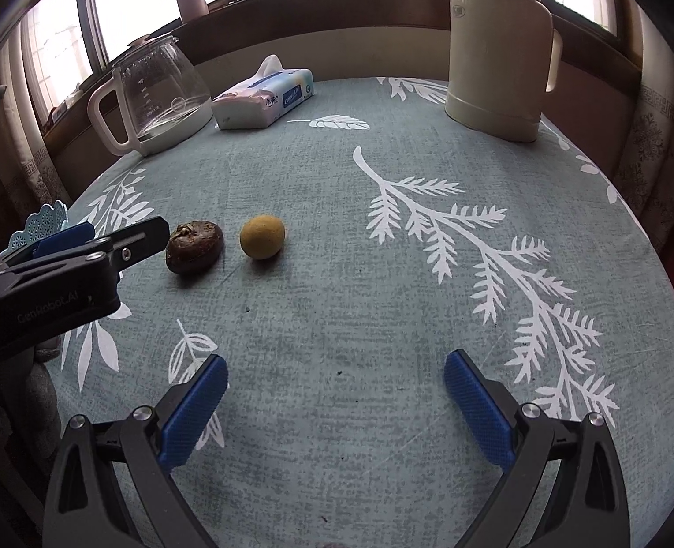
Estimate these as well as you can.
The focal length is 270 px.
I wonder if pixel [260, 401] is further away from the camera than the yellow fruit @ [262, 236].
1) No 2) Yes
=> 1
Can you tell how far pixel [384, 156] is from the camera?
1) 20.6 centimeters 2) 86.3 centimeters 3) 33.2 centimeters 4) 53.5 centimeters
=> 1
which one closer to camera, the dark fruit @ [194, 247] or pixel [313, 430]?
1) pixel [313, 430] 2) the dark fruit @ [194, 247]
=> 1
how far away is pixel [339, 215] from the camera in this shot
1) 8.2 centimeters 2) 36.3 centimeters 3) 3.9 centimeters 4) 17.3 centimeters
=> 4
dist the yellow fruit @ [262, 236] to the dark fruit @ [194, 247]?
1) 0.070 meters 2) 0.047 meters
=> 2
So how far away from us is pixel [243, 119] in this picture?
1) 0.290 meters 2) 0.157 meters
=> 1
